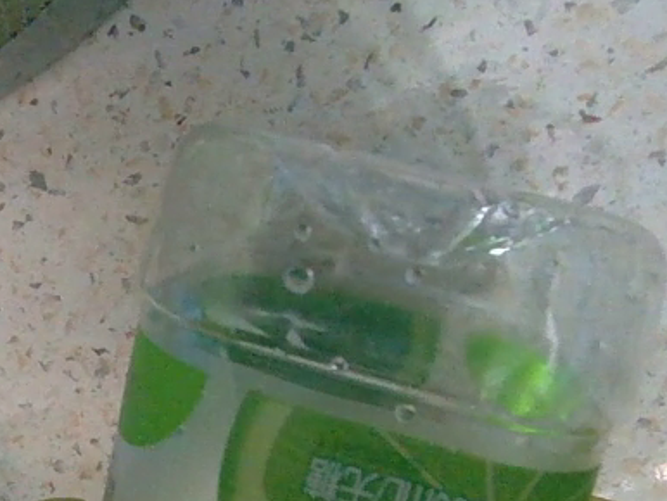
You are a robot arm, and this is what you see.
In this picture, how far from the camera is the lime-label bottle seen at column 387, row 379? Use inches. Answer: approximately 2.5 in
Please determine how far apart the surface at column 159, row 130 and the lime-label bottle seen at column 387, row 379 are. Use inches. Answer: approximately 3.0 in
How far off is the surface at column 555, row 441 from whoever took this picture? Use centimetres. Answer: approximately 6.5 cm
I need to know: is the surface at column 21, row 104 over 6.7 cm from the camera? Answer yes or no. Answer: yes
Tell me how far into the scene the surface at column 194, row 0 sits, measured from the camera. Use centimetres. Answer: approximately 11.9 cm
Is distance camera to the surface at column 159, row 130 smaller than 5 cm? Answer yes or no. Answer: no
